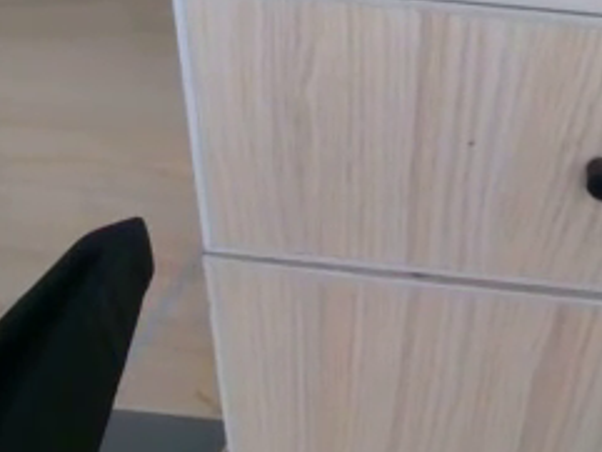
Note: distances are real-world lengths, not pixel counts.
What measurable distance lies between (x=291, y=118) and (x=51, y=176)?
726mm

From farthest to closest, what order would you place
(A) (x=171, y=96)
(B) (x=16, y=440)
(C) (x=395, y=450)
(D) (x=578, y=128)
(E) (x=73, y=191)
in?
(E) (x=73, y=191) → (A) (x=171, y=96) → (C) (x=395, y=450) → (D) (x=578, y=128) → (B) (x=16, y=440)

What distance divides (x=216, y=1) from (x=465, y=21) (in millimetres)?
84

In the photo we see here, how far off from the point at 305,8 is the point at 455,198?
3.68 inches

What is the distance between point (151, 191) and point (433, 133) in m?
0.702

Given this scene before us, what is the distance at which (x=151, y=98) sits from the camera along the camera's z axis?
896mm

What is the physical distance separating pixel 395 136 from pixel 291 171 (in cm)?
4.5

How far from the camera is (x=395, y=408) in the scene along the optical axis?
0.415m

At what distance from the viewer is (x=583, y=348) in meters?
0.365

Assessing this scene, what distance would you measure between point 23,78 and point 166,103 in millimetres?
147

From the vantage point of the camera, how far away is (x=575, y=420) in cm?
39.9

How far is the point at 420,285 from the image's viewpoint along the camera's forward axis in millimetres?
358

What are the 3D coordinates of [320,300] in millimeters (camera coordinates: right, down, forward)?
(9, 35, 374)

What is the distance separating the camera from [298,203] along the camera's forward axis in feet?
1.116

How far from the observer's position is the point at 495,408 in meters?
0.402

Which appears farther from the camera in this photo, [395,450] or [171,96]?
[171,96]

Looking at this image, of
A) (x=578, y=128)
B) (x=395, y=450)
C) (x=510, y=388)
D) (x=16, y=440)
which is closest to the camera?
(x=16, y=440)

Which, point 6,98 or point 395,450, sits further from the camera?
point 6,98

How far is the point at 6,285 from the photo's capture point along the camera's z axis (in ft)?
3.683

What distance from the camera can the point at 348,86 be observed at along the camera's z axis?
11.85 inches

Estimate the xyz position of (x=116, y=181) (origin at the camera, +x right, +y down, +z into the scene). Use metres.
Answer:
(-0.204, -0.047, 0.974)

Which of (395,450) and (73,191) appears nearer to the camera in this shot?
(395,450)

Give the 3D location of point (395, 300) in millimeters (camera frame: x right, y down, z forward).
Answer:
(42, 34, 366)
